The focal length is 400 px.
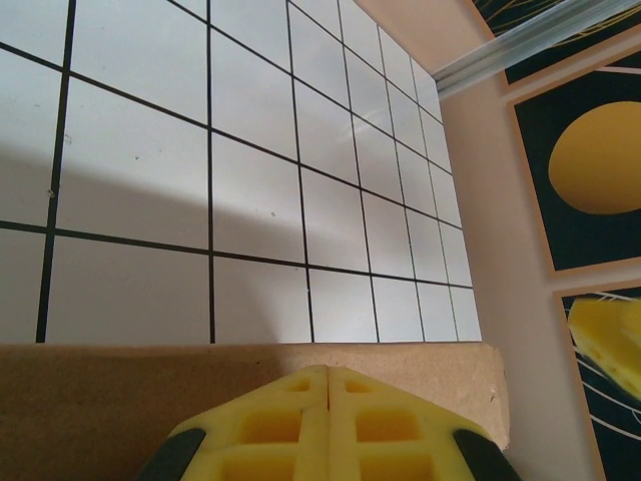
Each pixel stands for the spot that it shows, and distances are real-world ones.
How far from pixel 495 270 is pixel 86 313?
0.642 metres

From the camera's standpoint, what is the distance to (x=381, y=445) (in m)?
0.060

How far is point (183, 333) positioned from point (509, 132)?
680 mm

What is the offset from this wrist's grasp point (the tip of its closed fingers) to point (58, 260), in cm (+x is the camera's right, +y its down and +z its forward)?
(-14.0, -2.5, 11.6)

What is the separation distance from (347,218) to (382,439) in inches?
13.94

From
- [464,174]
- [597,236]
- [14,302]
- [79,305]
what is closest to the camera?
[14,302]

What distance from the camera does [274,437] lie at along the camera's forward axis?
0.073 metres

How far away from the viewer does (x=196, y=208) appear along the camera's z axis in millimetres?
283

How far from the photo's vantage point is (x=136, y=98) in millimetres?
267

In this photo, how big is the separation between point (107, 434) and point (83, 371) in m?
0.012

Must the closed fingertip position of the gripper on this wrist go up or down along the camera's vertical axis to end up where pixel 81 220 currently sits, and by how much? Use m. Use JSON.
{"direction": "up", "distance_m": 0.047}

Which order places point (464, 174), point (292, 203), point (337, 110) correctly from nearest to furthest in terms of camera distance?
point (292, 203), point (337, 110), point (464, 174)

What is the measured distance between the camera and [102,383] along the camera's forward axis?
0.226 feet

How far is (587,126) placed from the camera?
0.635m

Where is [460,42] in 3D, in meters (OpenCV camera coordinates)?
(0.258, -0.365, 0.716)

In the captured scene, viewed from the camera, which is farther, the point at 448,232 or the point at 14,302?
the point at 448,232

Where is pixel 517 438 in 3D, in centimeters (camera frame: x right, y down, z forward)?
(32.0, 31.4, 63.1)

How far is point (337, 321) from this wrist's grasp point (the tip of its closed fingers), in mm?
279

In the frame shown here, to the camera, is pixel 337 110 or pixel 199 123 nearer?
pixel 199 123

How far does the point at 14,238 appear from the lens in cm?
19.7

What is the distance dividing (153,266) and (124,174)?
6.0cm

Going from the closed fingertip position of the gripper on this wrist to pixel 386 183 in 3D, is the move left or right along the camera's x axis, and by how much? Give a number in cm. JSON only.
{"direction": "right", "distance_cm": 8.5}

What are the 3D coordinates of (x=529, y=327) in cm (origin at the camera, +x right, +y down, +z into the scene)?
(34.4, 13.8, 64.1)

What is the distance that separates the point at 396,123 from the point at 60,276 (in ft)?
1.562

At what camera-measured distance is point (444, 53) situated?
0.741m

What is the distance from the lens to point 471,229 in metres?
0.696

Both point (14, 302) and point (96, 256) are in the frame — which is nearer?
point (14, 302)
